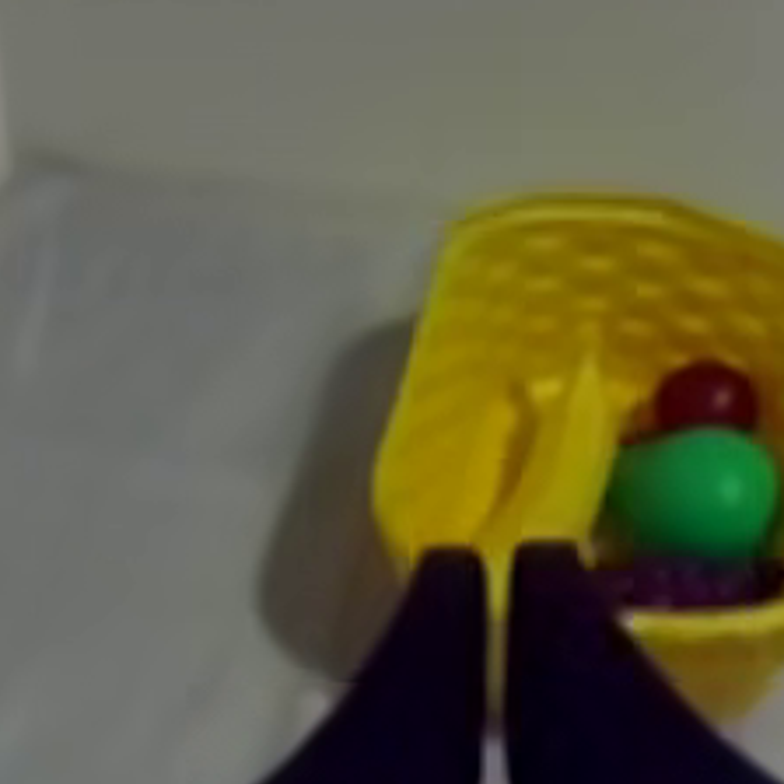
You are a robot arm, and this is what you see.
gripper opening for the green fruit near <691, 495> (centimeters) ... 7.6
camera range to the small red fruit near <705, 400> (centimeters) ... 63.2
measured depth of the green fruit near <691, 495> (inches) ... 22.6
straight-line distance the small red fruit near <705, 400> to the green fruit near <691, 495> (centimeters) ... 7.0
